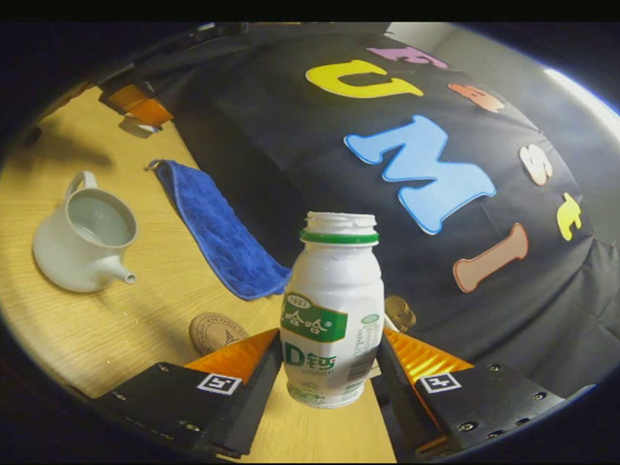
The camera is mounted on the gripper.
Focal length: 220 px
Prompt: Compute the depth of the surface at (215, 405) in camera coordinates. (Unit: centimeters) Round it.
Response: Depth: 4 cm.

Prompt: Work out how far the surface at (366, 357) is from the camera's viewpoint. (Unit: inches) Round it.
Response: 4 in from the camera.

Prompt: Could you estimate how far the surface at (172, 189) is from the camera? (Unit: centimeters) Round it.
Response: 28 cm.

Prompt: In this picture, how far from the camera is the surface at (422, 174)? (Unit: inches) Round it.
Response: The depth is 18 in.

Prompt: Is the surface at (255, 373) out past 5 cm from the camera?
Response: Yes

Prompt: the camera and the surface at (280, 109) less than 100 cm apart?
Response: Yes

